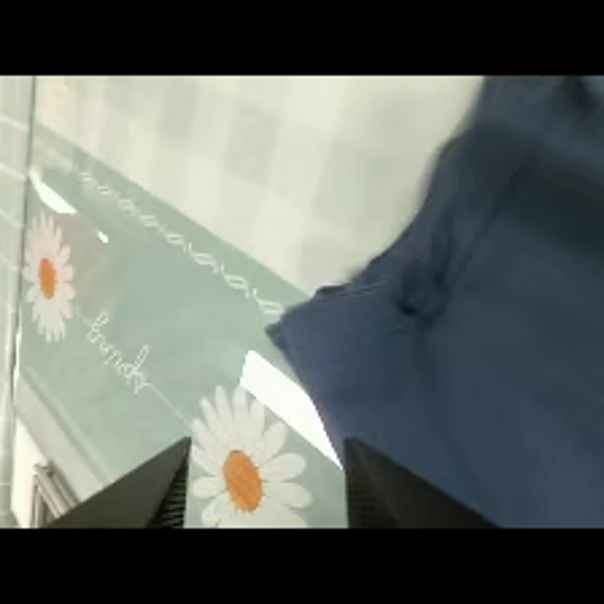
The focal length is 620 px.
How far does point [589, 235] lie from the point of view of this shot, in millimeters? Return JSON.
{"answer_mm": 205}
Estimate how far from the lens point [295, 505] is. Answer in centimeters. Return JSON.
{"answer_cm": 35.1}
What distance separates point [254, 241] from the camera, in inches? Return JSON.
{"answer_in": 13.9}
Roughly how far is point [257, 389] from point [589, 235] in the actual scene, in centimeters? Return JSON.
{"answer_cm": 20.6}
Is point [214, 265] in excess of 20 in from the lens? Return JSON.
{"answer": false}
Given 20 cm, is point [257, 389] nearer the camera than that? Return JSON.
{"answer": false}
